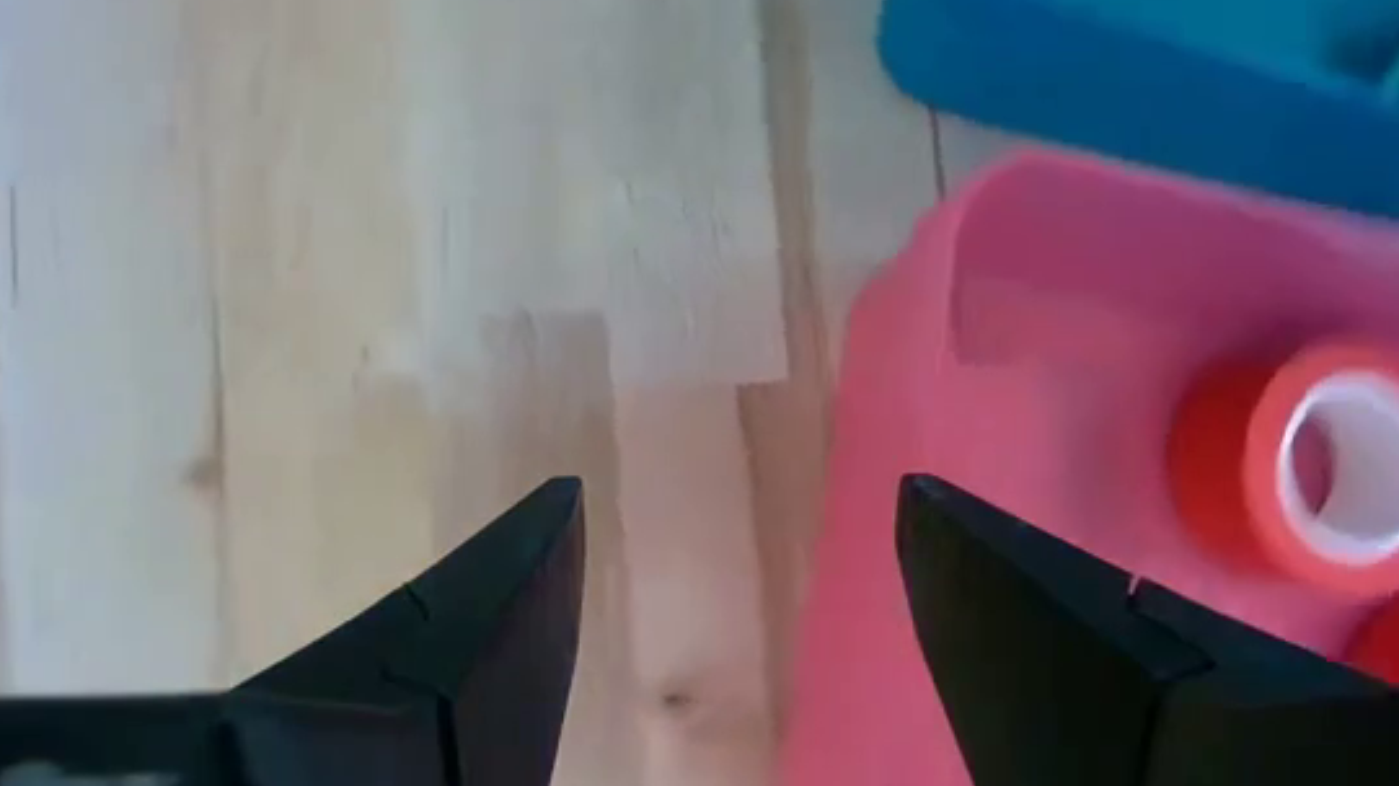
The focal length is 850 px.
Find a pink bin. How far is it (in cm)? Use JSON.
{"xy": [1089, 275], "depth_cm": 20.6}
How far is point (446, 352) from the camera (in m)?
0.20
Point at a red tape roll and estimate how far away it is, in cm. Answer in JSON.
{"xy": [1353, 546], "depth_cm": 19.8}
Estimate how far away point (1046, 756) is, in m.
0.07
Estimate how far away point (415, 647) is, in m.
0.06
